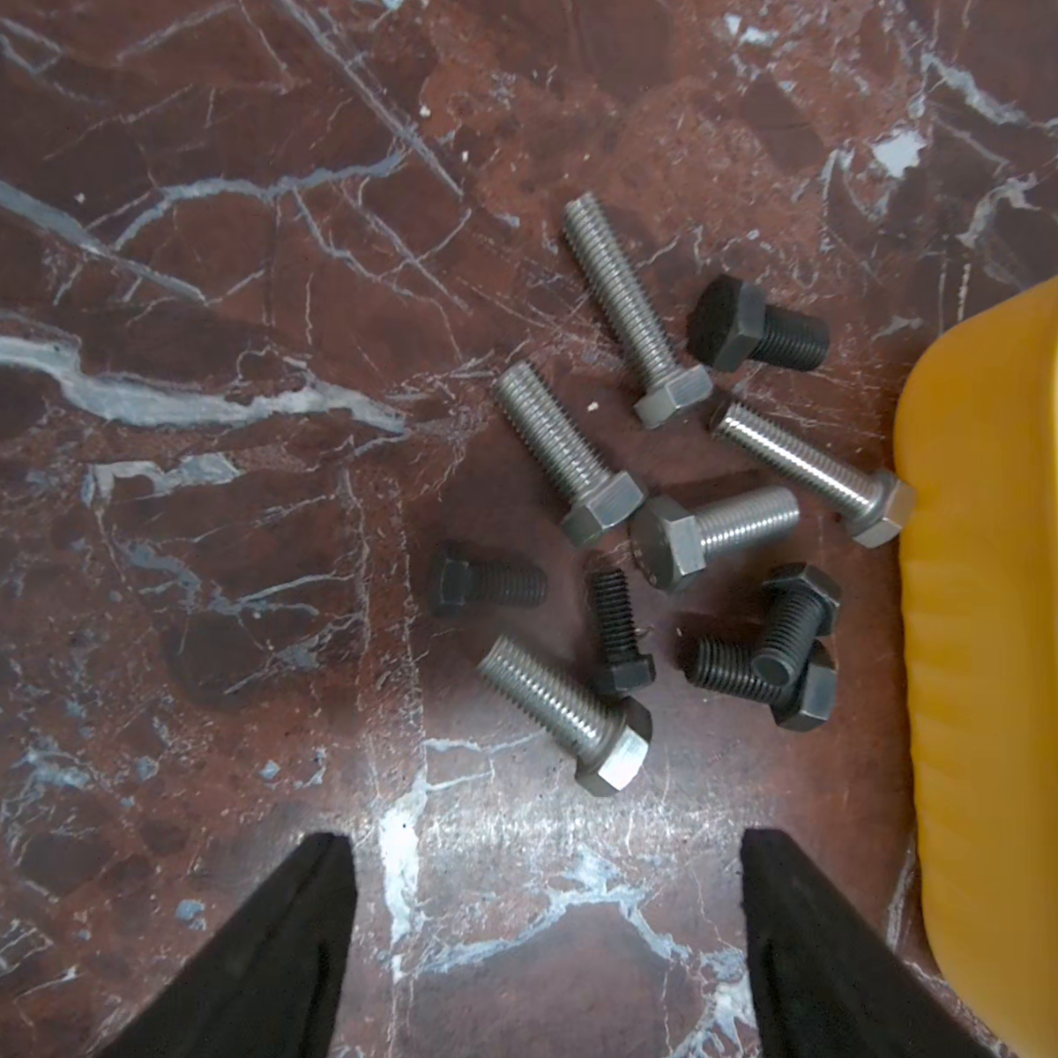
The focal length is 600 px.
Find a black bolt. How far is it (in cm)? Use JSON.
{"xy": [739, 328], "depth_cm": 16.6}
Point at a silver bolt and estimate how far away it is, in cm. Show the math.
Pixel: (868, 497)
Endpoints: (733, 401), (901, 527)
Size in pixels = √((901 − 733)² + (527 − 401)²) = 210 px
Actual size ≈ 6.3 cm
Depth = focal length × actual size ÷ size in pixels = 600 × 6.3 ÷ 210 = 18.0 cm
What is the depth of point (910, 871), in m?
0.205
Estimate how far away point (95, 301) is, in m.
0.151
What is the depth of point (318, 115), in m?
0.164
